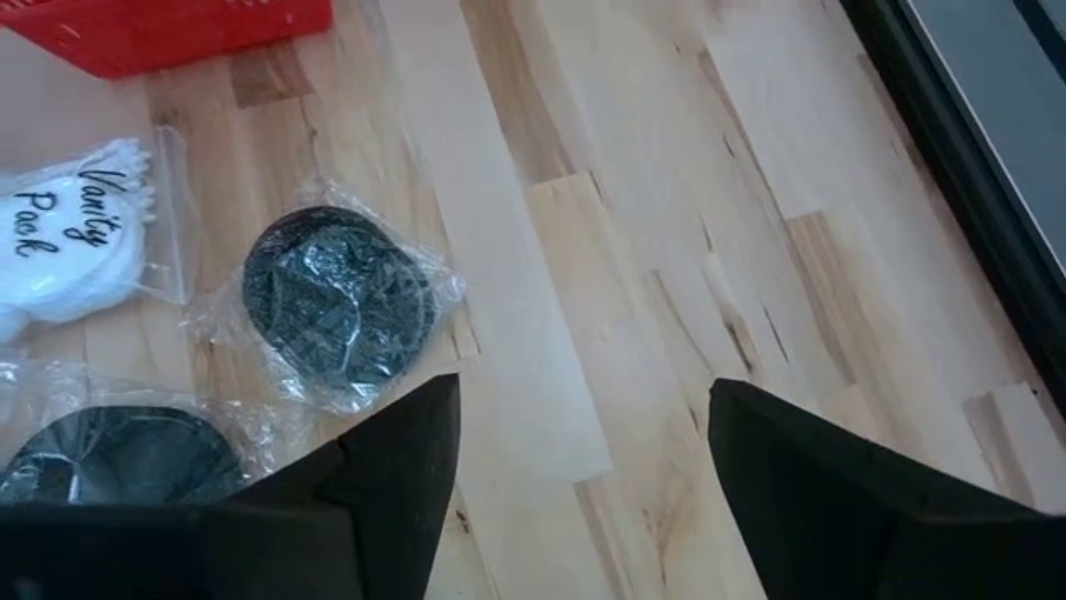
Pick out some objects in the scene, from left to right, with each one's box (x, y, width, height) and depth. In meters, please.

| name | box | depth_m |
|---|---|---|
| black round wrapped item | [0, 407, 245, 98] | 0.226 |
| black round wrapped item | [242, 207, 196, 186] | 0.253 |

